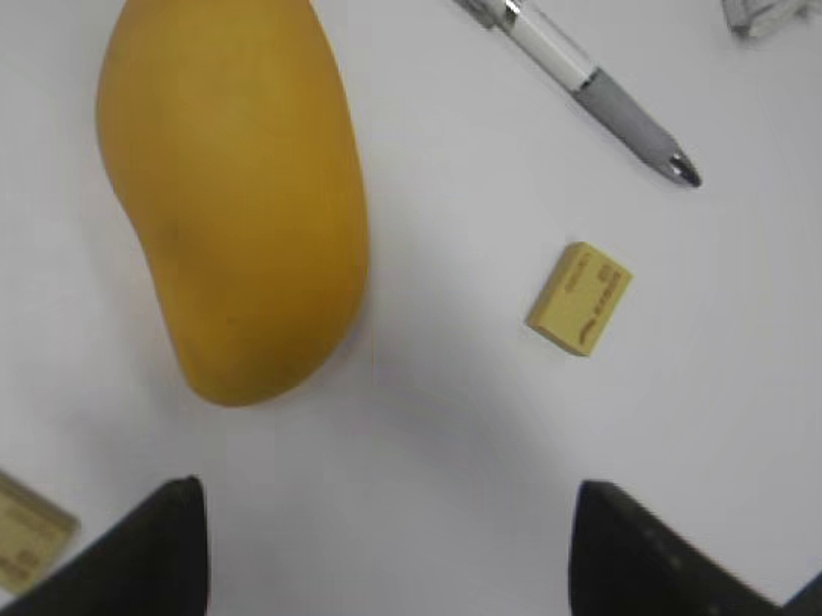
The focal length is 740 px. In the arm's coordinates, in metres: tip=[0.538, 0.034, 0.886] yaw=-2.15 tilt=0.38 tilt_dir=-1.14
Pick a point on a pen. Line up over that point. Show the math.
Pen: at (528, 33)
Spot straight below the gripper: (306, 430)
Error right in the picture ≈ 0.071 m
Error up in the picture ≈ 0.125 m
Picture right, in the arm's axes = (cos(yaw), sin(yaw)) = (cos(-2.15), sin(-2.15)) = (-0.547, -0.837)
Picture up, in the arm's axes = (-sin(yaw), cos(yaw)) = (0.837, -0.547)
Move = error right × picture right + error up × picture up = 0.071 × (-0.547, -0.837) + 0.125 × (0.837, -0.547) = (0.066, -0.128) m
New position = tip + move = (0.538, 0.034) + (0.066, -0.128) = (0.604, -0.094) m
Distance to move = √(0.066² + (-0.128)²) = 0.144 m
Lined up before moving (within 0.02 m)? 0.144 ≥ 0.02, so no
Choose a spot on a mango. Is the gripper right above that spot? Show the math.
Mango: at (225, 132)
Spot straight below the gripper: (306, 430)
Error right in the picture ≈ -0.024 m
Error up in the picture ≈ 0.079 m
Picture right, in the arm's axes = (cos(yaw), sin(yaw)) = (cos(-2.15), sin(-2.15)) = (-0.547, -0.837)
Picture up, in the arm's axes = (-sin(yaw), cos(yaw)) = (0.837, -0.547)
Move = error right × picture right + error up × picture up = -0.024 × (-0.547, -0.837) + 0.079 × (0.837, -0.547) = (0.079, -0.023) m
New position = tip + move = (0.538, 0.034) + (0.079, -0.023) = (0.617, 0.011) m
Distance to move = √(0.079² + (-0.023)²) = 0.082 m
Lined up (within 0.02 m)? 0.082 ≥ 0.02, so no
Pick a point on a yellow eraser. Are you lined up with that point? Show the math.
Yellow eraser: at (588, 283)
Spot straight below the gripper: (306, 430)
Error right in the picture ≈ 0.091 m
Error up in the picture ≈ 0.046 m
Picture right, in the arm's axes = (cos(yaw), sin(yaw)) = (cos(-2.15), sin(-2.15)) = (-0.547, -0.837)
Picture up, in the arm's axes = (-sin(yaw), cos(yaw)) = (0.837, -0.547)
Move = error right × picture right + error up × picture up = 0.091 × (-0.547, -0.837) + 0.046 × (0.837, -0.547) = (-0.011, -0.101) m
New position = tip + move = (0.538, 0.034) + (-0.011, -0.101) = (0.527, -0.067) m
Distance to move = √((-0.011)² + (-0.101)²) = 0.102 m
Lined up (within 0.02 m)? 0.102 ≥ 0.02, so no
